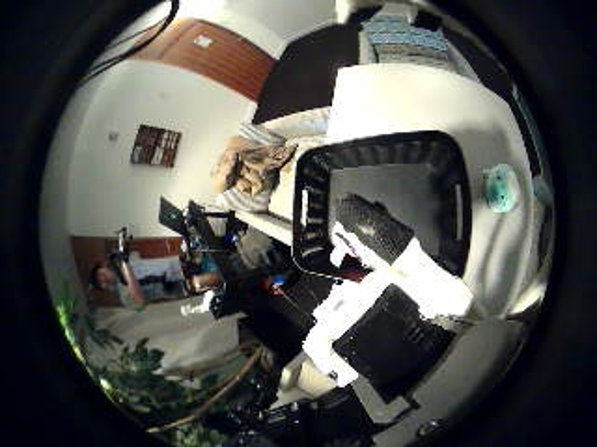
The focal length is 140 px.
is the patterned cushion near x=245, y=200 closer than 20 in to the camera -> no
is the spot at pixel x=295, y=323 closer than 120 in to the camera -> yes
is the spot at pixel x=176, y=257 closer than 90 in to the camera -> yes
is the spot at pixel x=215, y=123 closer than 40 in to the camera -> no
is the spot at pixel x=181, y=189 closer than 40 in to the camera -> no
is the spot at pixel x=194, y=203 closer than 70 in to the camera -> yes
